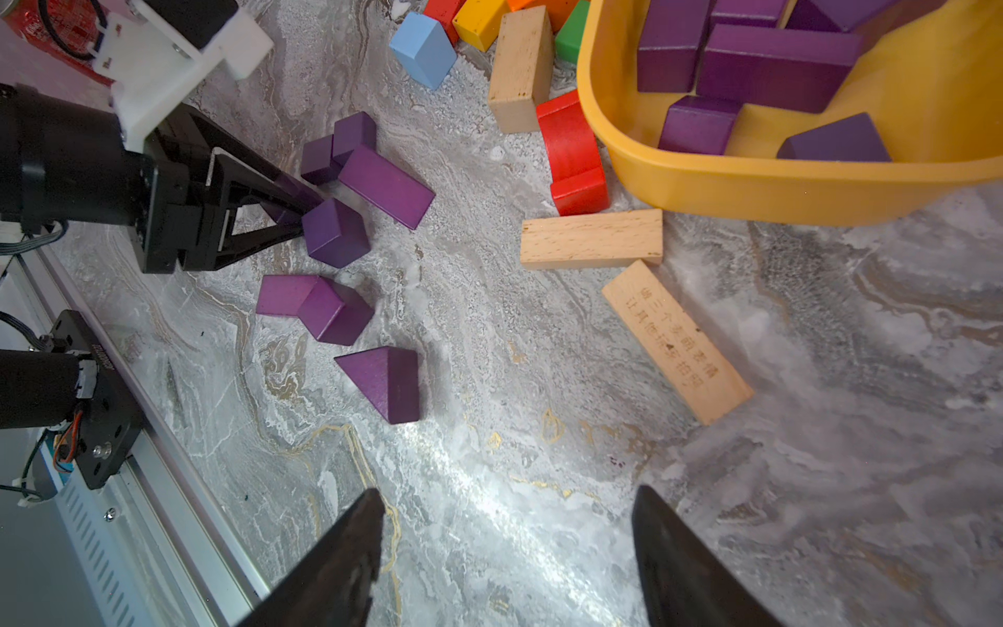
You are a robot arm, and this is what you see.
To get to the red block located at (x=569, y=147) in this view, which way must the purple bricks slide, left or right? Return JSON.
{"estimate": "right"}
Given the location of the purple bricks located at (x=387, y=186), what camera-frame translation (left/right, up/down, forward/back) would bring the tan block located at (x=591, y=239) to it? (Unit: centimetres) Positive means right and up and forward. Return JSON.
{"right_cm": -12.8, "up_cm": 4.5, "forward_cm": 5.8}
With fingers that open to 5 centimeters, is the tan block too wide for the gripper to close around it? Return JSON.
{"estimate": false}
